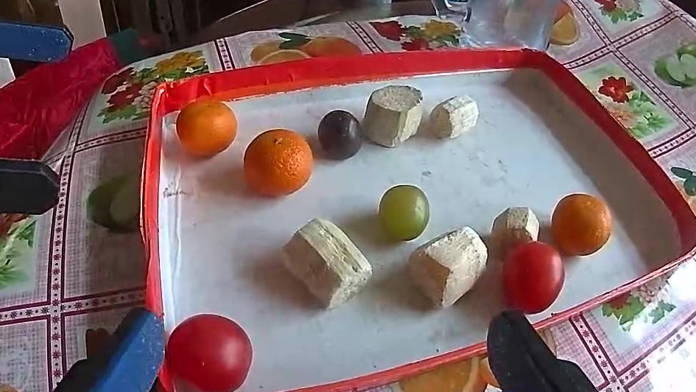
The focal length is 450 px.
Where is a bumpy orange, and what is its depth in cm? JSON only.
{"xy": [276, 162], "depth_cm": 22.7}
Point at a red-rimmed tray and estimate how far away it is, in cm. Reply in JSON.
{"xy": [542, 142], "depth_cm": 28.8}
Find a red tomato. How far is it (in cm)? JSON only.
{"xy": [207, 351], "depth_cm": 15.5}
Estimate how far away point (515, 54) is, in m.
0.33
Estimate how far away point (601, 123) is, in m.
0.28
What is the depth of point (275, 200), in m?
0.24
